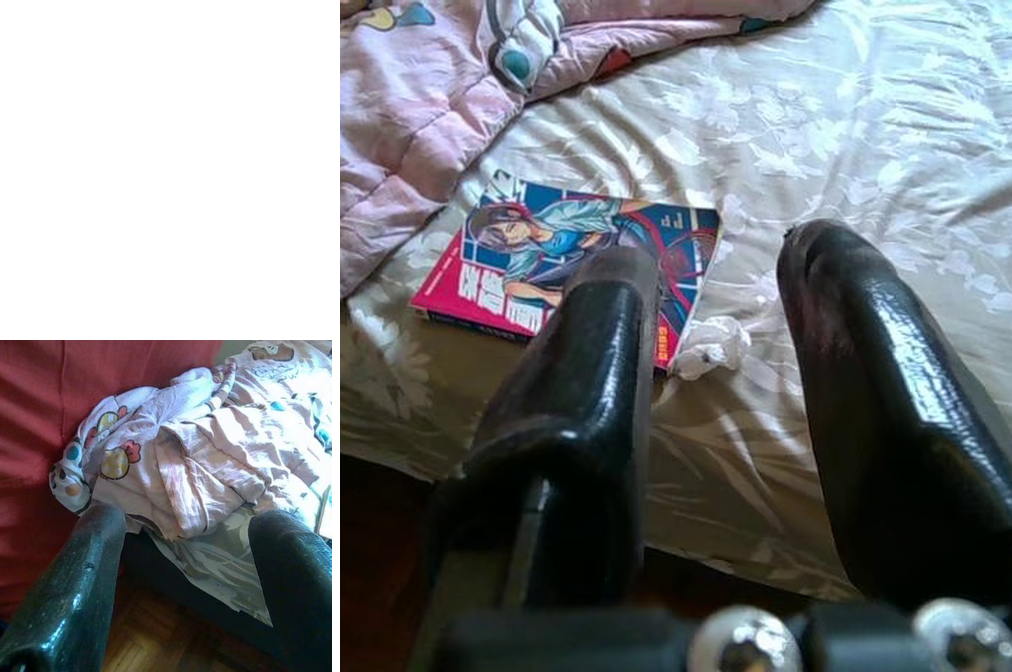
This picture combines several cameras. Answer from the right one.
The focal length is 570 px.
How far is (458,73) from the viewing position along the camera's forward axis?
0.565 metres

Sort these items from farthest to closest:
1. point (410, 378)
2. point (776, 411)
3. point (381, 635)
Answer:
point (381, 635) > point (410, 378) > point (776, 411)

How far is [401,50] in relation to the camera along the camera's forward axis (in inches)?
22.06

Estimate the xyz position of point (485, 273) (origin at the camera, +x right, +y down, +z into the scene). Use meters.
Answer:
(-0.155, -0.051, 0.470)

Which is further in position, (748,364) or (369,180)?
(369,180)

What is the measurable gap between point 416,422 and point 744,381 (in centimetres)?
29.5

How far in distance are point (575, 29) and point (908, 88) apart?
388 mm

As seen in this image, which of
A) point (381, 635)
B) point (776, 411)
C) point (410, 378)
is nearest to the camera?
point (776, 411)

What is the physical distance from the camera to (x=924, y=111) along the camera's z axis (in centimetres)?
59.8

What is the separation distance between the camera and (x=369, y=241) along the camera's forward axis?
477 mm

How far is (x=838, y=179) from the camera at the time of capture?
21.12 inches

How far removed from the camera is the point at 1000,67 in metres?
0.644

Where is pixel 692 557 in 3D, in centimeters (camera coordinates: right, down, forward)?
(1.6, 21.9, 55.7)

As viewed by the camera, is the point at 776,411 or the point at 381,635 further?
the point at 381,635

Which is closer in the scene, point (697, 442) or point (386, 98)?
point (697, 442)

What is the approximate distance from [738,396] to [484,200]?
0.289 meters

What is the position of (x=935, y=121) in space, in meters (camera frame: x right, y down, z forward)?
(0.282, -0.233, 0.587)

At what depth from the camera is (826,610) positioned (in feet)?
0.178

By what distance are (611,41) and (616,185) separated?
210 millimetres

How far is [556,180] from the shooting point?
54.4 cm

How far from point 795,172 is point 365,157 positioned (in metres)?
0.391

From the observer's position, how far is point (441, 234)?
0.509m

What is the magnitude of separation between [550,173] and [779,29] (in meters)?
0.367
